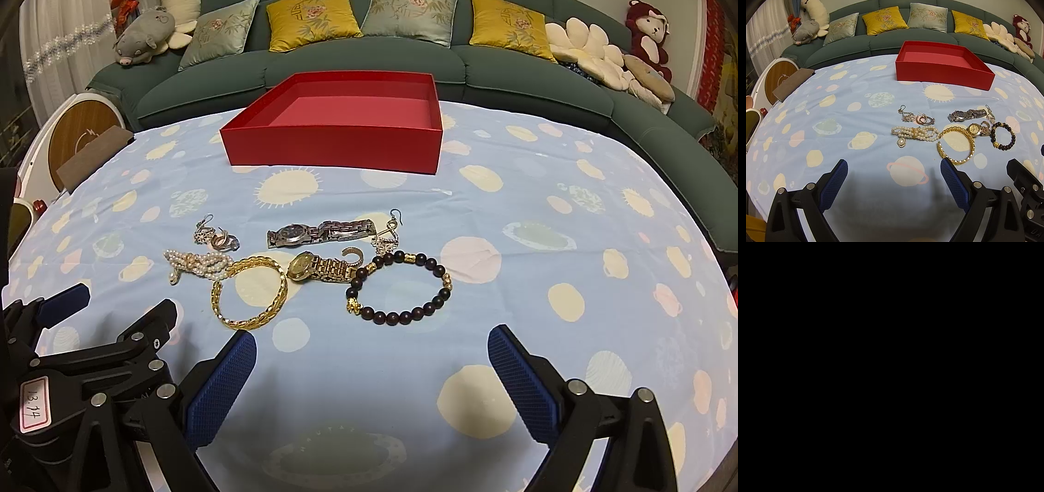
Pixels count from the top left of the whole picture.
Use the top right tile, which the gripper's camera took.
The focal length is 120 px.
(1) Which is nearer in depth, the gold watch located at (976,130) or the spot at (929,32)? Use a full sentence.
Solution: Of the gold watch located at (976,130) and the spot at (929,32), the one in front from the camera's view is the gold watch located at (976,130).
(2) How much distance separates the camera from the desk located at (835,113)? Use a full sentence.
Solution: Measured from the camera, the desk located at (835,113) is 8.8 in away.
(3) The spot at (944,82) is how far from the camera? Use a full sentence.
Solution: Seen from the camera, the spot at (944,82) lies at a depth of 10.0 in.
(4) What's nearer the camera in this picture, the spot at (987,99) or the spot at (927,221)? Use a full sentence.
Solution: The spot at (987,99) and the spot at (927,221) differ in depth, and the closer of them is the spot at (927,221).
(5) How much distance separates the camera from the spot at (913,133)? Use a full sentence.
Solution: The camera is separated from the spot at (913,133) by 6.5 in.
